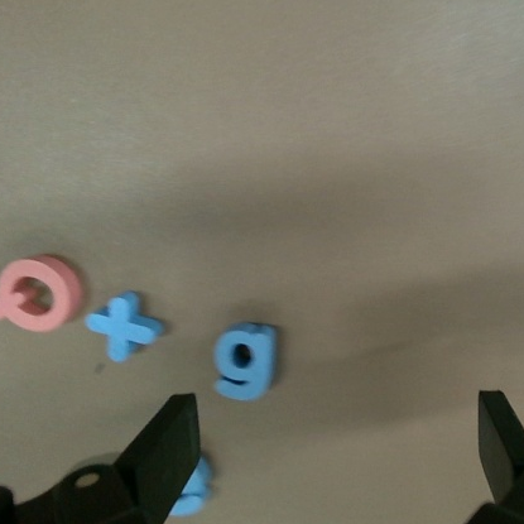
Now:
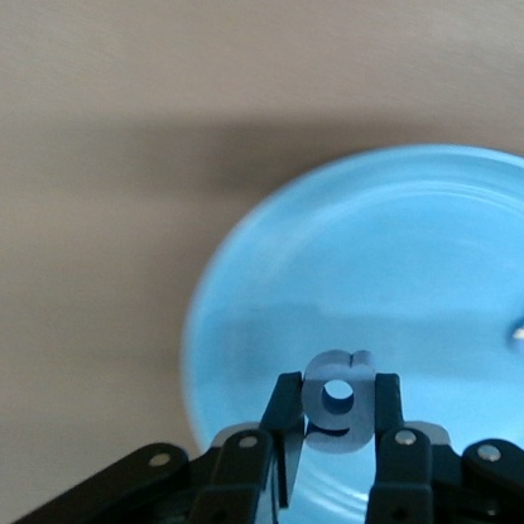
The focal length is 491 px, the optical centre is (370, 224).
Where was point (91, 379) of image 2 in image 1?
out of view
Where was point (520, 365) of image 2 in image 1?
out of view
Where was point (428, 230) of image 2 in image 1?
out of view
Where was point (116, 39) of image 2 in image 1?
out of view
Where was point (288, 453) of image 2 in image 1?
on the gripper
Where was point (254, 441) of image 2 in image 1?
on the gripper
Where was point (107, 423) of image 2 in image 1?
out of view
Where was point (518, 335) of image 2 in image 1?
out of view
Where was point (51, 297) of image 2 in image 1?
out of view
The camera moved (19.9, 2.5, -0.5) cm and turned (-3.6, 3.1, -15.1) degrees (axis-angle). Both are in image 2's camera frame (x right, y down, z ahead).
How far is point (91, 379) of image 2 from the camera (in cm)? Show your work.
Same point in image 1: out of view, so can't triangulate
Estimated depth ≈ 23.0 cm
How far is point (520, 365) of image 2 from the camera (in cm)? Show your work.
Same point in image 1: out of view, so can't triangulate
Estimated depth ≈ 20.9 cm
